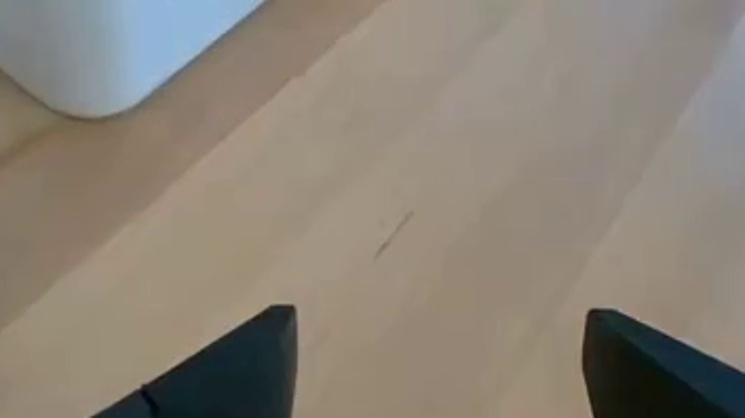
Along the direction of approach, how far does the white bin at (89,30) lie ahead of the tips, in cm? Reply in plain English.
Something like 12.1 centimeters.
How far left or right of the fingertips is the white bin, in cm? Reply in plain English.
Roughly 9.9 centimeters left for the white bin.
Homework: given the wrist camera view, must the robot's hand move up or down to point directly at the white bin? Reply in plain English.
Go up.
